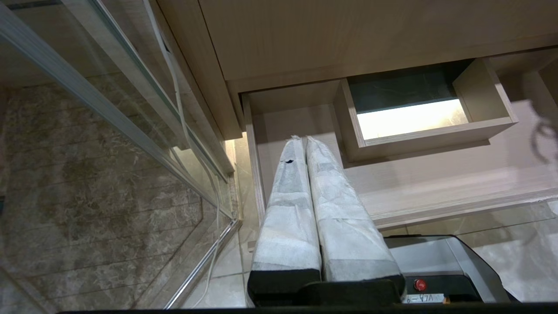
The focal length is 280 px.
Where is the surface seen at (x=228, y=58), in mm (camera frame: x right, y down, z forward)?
(-97, -202, 553)

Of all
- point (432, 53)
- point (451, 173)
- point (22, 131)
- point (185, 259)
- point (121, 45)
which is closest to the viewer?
point (121, 45)

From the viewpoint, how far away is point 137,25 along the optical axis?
379mm

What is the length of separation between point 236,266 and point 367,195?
500mm

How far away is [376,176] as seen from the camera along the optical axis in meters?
0.785

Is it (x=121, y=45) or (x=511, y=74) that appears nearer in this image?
(x=121, y=45)

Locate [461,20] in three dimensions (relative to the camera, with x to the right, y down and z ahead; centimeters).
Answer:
(37.3, -28.3, 55.6)

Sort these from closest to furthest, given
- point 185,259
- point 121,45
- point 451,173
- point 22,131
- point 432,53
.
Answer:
point 121,45, point 432,53, point 451,173, point 185,259, point 22,131

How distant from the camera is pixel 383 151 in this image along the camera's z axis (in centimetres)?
76.4

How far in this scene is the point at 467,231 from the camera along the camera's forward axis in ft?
3.193

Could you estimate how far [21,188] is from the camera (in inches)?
40.93

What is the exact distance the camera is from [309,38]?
535 mm

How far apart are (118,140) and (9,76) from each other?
22.23 inches

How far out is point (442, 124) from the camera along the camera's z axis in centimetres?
83.5

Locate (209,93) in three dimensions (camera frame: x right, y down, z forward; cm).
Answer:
(-15.9, -15.6, 65.7)

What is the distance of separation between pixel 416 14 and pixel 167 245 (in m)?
0.956

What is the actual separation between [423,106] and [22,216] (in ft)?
4.697

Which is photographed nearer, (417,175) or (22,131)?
(417,175)

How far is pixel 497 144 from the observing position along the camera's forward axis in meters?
0.814

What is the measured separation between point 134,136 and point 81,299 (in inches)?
34.42

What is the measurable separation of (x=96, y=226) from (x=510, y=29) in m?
1.323

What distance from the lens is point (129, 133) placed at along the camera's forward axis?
0.334 metres

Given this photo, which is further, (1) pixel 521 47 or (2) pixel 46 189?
(2) pixel 46 189
